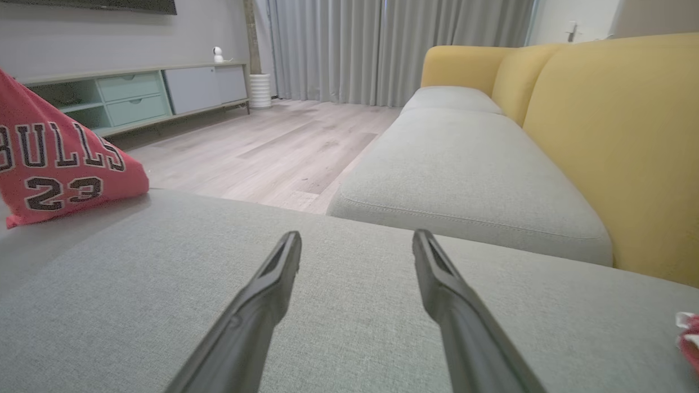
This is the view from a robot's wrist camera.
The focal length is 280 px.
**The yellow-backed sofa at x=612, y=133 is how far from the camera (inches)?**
The yellow-backed sofa at x=612, y=133 sits about 23.6 inches away.

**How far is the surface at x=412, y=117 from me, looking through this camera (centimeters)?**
Roughly 121.2 centimeters from the viewpoint.

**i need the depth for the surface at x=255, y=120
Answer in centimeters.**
About 280.6 centimeters.

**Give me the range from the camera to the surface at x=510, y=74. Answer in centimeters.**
I'd estimate 179.2 centimeters.

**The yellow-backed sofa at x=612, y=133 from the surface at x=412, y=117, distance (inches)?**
roughly 28.1 inches

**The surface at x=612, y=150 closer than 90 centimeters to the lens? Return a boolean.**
true

